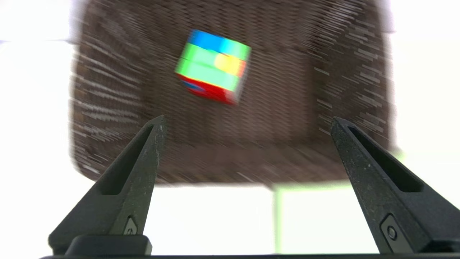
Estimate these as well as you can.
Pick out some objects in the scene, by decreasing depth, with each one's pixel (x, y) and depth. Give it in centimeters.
- brown wicker basket: [313, 62]; 31.2 cm
- rubik's cube: [210, 66]; 25.2 cm

